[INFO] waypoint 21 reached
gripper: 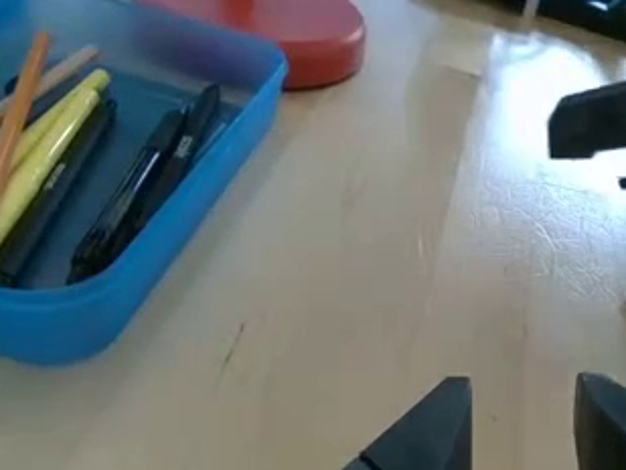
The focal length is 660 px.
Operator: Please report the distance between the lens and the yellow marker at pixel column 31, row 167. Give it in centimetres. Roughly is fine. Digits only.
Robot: 30
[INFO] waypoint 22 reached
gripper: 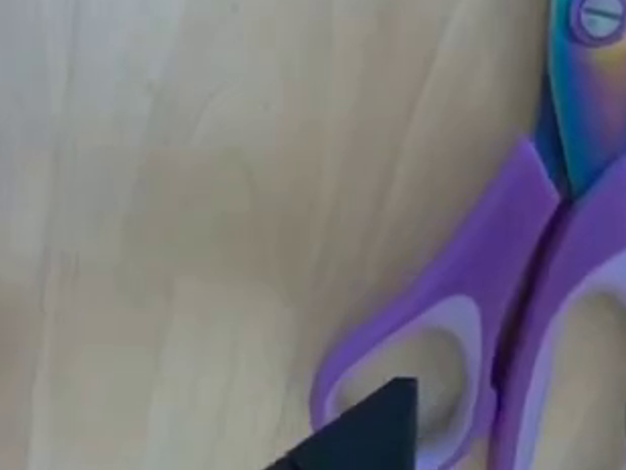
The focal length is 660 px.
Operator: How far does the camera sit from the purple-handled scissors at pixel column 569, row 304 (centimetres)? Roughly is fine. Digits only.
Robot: 12
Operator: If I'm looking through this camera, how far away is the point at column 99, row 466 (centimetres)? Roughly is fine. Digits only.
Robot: 14
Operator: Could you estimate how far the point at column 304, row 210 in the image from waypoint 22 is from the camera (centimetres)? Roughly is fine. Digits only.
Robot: 12
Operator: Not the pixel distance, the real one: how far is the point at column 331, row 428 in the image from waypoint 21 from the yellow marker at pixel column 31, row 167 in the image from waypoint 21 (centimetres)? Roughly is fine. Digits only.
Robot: 17
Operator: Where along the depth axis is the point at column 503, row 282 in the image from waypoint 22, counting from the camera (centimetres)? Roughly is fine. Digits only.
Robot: 12
